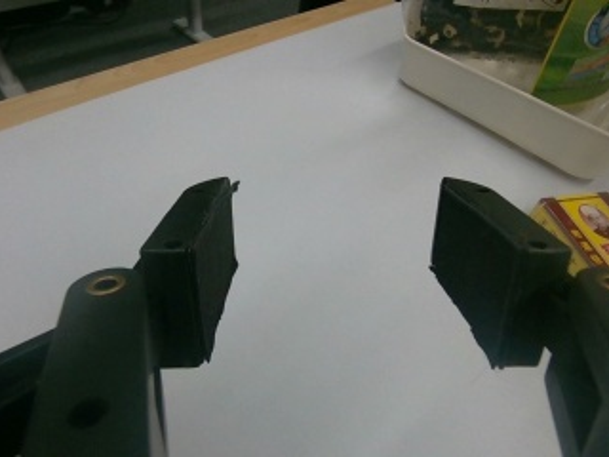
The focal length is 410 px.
- I'd like the distance from the camera to point 246,94.
Options: 149.8cm | 20.3cm | 77.0cm | 39.6cm
- 39.6cm
- Depth reading at point 155,33?
Options: 184.0cm | 396.1cm
- 184.0cm
- Which is closer: point 98,187, point 587,111?
Options: point 98,187 | point 587,111
- point 98,187
- Report the depth value at point 408,139.
Options: 21.1cm | 36.9cm | 12.1cm | 6.9cm
- 36.9cm
- Determine whether point 307,130 is located at a distance greater than 20cm from the camera.
Options: Yes | No
- Yes
- Depth reading at point 290,366?
Options: 10.5cm | 22.6cm | 4.9cm
- 22.6cm
